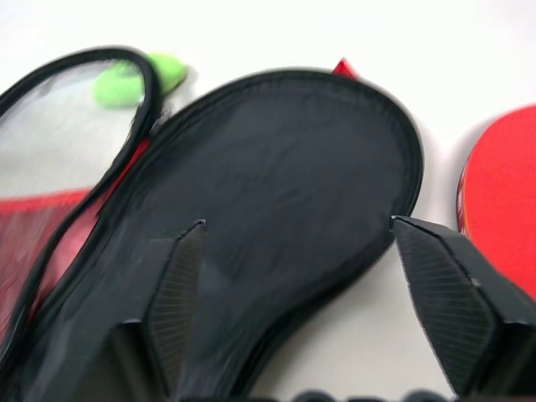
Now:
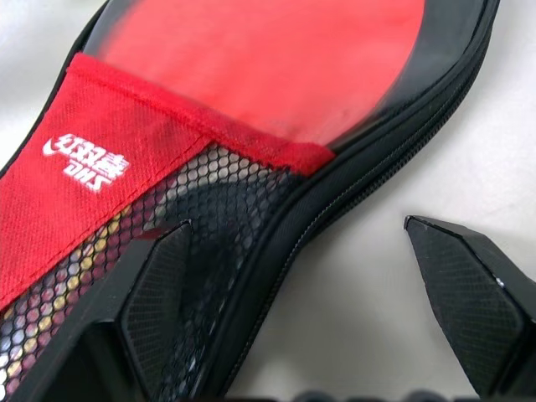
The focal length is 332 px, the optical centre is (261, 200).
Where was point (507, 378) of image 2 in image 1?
on the gripper
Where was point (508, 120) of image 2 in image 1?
hidden
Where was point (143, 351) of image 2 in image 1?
on the gripper
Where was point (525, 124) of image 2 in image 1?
hidden
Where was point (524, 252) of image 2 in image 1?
hidden
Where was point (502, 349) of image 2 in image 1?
on the gripper
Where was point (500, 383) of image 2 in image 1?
on the gripper
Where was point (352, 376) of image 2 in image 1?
out of view
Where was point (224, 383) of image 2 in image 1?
on the gripper
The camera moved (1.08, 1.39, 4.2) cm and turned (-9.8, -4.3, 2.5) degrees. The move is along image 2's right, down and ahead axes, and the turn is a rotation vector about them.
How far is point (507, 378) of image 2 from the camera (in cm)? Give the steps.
Match in image 1: it moves with the camera, so can't triangulate
Depth ≈ 6.3 cm
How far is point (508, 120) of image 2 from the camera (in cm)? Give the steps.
Match in image 1: hidden, so can't triangulate
Depth ≈ 11.6 cm
